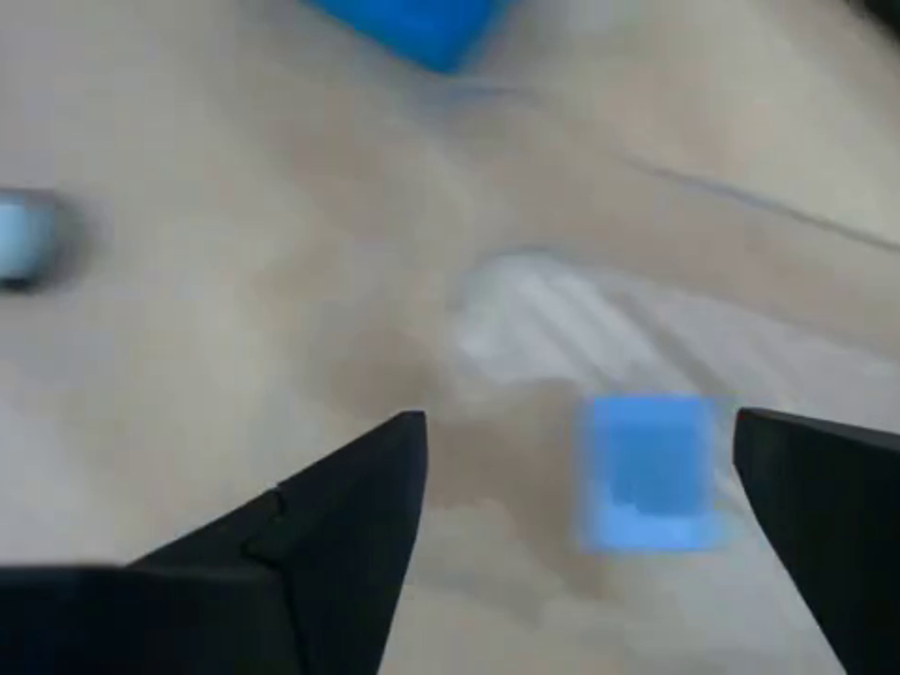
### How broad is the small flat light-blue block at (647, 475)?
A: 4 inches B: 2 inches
B

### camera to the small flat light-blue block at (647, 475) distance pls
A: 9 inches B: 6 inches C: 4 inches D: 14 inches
A

